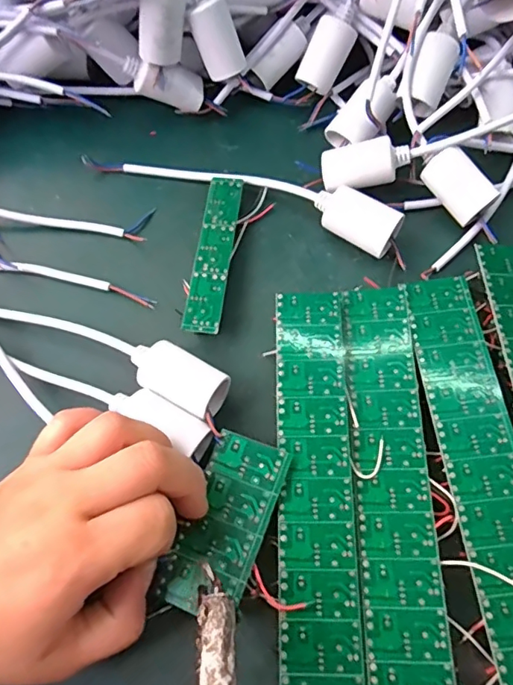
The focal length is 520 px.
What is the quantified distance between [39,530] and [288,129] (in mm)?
299

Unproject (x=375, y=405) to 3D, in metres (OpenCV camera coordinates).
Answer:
(0.062, 0.033, 0.271)

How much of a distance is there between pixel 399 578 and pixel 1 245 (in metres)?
0.304

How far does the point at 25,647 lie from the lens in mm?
193

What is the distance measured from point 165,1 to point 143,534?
290 millimetres

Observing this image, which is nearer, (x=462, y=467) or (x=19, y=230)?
(x=462, y=467)

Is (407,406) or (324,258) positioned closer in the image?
(407,406)

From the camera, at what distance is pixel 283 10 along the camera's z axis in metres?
0.351

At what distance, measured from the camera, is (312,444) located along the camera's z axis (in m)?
0.259

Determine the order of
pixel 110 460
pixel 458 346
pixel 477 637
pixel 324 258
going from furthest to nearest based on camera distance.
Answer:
1. pixel 324 258
2. pixel 458 346
3. pixel 477 637
4. pixel 110 460

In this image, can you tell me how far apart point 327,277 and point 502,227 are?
119 millimetres

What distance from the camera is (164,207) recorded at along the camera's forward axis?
1.118 feet

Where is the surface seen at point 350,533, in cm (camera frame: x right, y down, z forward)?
(4.4, 8.9, 24.2)

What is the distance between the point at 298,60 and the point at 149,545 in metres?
0.331

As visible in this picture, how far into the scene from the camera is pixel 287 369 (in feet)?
0.905

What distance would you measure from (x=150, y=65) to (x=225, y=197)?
0.099 m

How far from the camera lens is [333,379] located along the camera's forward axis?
0.895 ft

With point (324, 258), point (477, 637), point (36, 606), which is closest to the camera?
point (36, 606)

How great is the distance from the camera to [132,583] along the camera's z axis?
22.2cm

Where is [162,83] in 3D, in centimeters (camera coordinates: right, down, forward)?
(-6.2, -17.1, 34.0)

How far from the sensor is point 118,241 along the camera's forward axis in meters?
0.327

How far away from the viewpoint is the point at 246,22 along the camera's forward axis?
37.6 centimetres

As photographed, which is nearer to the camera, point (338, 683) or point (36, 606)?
point (36, 606)
